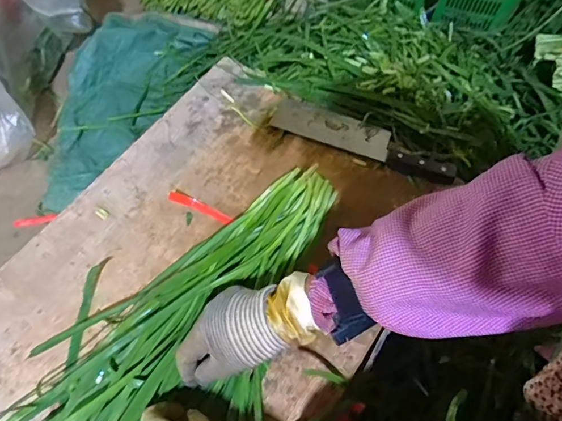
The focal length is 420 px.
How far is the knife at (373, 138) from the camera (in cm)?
61.2
